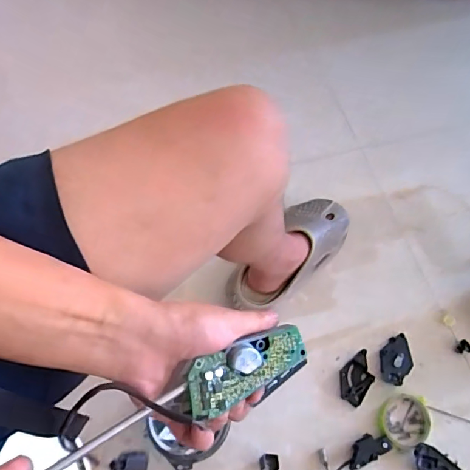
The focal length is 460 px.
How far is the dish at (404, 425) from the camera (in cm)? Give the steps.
Opposite edges: (404, 393), (404, 451)
Physical size: about 9.8 cm
Size in pixels = 451 - 393 = 58 px
Distance = focal length * physical size / size in pixels = 460 * 9.8 / 58 = 77.7 cm
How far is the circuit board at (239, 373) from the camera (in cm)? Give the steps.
Opposite edges: (188, 396), (304, 346)
Physical size: about 9.3 cm
Size in pixels = sqrt((304 - 188)^2 + (396 - 346)^2) = 126 px
Distance = focal length * physical size / size in pixels = 460 * 9.3 / 126 = 34.0 cm
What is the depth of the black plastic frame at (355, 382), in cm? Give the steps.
Opposite edges: (367, 351), (340, 396)
Physical size: about 9.2 cm
Size in pixels = sqrt((367 - 340)^2 + (396 - 351)^2) = 52 px
Distance = focal length * physical size / size in pixels = 460 * 9.2 / 52 = 81.4 cm
